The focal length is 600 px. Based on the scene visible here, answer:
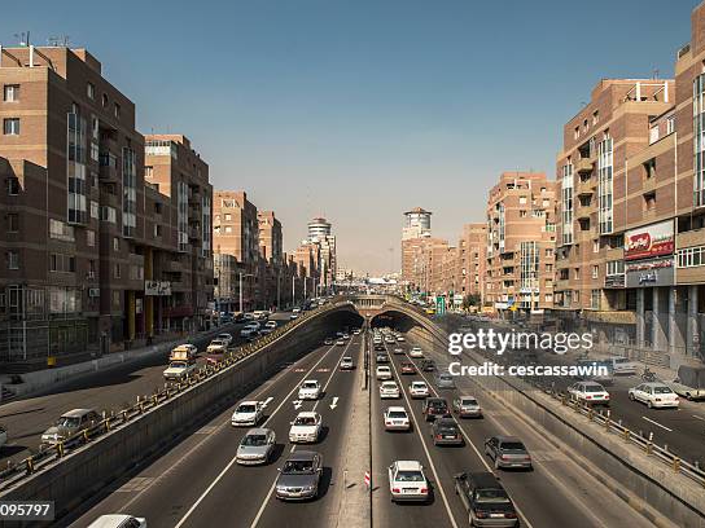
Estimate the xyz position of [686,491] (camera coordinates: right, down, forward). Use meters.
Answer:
(11.76, 8.02, 20.98)

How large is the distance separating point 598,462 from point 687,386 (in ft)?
58.9

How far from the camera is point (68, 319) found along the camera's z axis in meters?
62.2

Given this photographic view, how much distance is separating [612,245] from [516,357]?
105 feet

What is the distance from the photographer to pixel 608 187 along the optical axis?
7390 centimetres

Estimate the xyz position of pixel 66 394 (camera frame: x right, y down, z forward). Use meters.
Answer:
(-22.70, 10.36, 48.07)

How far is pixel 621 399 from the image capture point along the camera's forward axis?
4467cm

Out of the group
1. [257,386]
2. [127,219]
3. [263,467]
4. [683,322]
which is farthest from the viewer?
[127,219]

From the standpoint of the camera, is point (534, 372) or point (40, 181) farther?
point (40, 181)

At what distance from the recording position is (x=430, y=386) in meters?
63.9

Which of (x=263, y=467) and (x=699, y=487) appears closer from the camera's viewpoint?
(x=699, y=487)

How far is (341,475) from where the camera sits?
96.7ft

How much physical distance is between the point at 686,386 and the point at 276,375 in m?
45.1

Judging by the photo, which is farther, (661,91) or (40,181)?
(661,91)

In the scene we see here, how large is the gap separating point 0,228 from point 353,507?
43564 millimetres

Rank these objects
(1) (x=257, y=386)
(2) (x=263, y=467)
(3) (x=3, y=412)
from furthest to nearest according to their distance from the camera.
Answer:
(1) (x=257, y=386) → (3) (x=3, y=412) → (2) (x=263, y=467)

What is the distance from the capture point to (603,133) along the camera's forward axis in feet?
250

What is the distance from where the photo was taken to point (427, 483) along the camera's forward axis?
25.4 metres

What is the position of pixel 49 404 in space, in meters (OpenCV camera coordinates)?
(-21.81, 10.14, 43.62)

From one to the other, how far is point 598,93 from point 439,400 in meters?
54.0

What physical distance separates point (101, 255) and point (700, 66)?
66.2 m

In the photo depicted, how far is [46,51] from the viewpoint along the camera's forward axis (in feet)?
208

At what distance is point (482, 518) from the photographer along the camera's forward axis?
71.5ft
